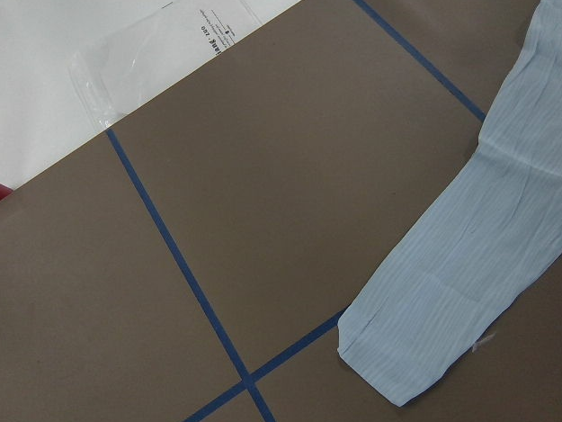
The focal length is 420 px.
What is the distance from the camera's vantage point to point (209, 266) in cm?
50.5

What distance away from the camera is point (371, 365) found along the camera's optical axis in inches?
17.19

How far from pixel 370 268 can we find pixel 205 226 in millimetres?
207

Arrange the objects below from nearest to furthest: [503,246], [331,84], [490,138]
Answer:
[503,246]
[490,138]
[331,84]

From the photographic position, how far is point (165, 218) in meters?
0.537

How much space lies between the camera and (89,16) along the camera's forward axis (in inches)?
32.60

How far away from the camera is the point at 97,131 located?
2.397ft

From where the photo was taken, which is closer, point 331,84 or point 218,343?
point 218,343

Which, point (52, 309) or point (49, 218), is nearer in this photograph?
point (52, 309)

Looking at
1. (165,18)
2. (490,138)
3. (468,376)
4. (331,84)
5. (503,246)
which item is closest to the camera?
(468,376)

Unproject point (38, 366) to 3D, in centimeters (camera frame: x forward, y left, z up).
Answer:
(50.2, 29.3, -18.8)

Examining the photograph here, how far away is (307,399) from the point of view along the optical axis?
438mm

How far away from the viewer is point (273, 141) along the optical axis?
54.7 centimetres

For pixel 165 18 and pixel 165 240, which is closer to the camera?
pixel 165 240

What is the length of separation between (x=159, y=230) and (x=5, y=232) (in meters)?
0.227

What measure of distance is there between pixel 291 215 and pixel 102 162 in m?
0.281

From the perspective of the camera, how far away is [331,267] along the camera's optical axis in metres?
0.480

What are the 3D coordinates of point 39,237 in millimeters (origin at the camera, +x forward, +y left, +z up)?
(561, 325, -35)

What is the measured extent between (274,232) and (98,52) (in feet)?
1.802

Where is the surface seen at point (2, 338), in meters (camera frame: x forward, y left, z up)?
(0.522, 0.350, -0.161)

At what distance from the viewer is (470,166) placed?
489 mm

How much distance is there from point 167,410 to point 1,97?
2.268 feet

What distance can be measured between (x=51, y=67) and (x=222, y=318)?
24.85 inches
